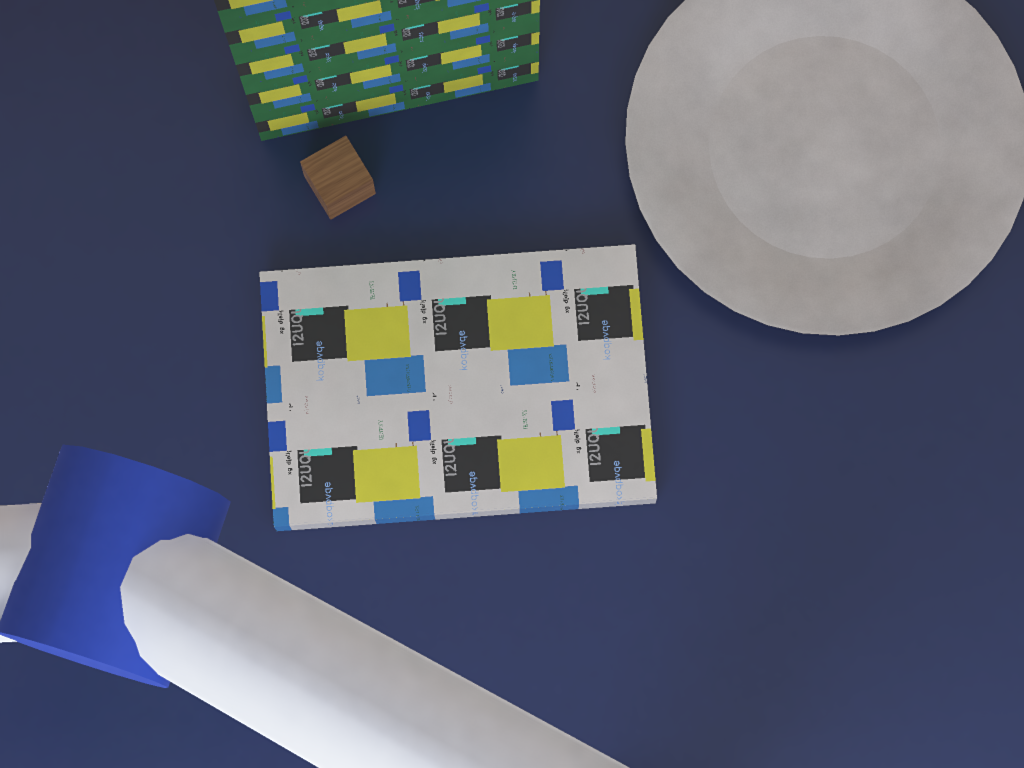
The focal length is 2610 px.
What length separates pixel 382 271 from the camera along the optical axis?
1695 mm

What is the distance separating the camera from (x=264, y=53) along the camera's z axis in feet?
5.16

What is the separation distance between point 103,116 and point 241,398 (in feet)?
0.70

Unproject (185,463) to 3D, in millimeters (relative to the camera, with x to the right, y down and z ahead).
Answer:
(-212, 52, 1691)

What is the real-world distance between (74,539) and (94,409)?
1.479 feet

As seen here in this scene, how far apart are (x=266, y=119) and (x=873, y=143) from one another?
15.77 inches

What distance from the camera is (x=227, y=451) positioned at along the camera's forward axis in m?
1.69

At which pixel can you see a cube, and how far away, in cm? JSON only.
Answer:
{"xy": [338, 177], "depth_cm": 169.3}

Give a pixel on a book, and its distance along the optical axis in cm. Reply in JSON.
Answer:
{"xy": [456, 388], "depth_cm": 167.9}

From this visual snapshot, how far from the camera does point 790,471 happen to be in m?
1.69

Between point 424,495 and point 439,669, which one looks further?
point 424,495

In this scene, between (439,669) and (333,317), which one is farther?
(333,317)

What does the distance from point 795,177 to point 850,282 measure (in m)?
0.08

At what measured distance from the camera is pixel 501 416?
1675 mm

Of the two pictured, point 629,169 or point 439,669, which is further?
point 629,169

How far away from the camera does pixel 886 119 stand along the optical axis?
68.17 inches

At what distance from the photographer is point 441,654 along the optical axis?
5.465 ft

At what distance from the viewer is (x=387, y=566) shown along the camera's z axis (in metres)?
1.68

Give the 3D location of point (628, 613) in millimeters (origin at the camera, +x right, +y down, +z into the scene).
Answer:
(75, 147, 1670)
